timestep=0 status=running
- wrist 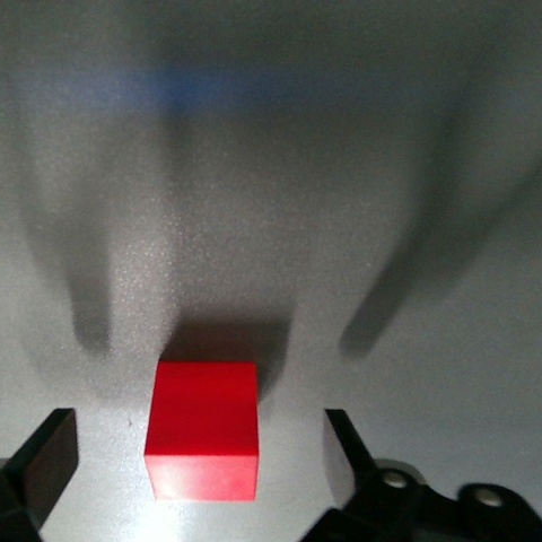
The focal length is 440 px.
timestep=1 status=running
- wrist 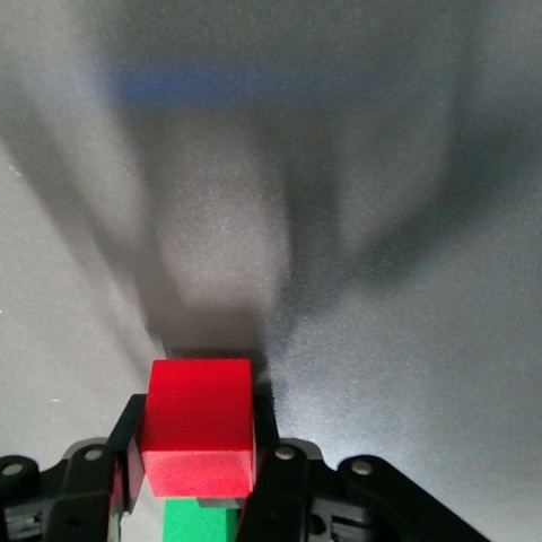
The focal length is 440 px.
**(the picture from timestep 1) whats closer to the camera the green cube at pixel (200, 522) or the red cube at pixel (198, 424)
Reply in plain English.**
The red cube sits closer.

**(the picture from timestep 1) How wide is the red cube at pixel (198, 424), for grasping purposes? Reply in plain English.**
Close to 0.035 m.

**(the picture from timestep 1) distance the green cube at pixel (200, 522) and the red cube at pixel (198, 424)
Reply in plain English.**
roughly 0.071 m

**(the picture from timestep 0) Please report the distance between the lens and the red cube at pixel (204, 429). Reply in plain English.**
It's roughly 0.133 m from the lens.

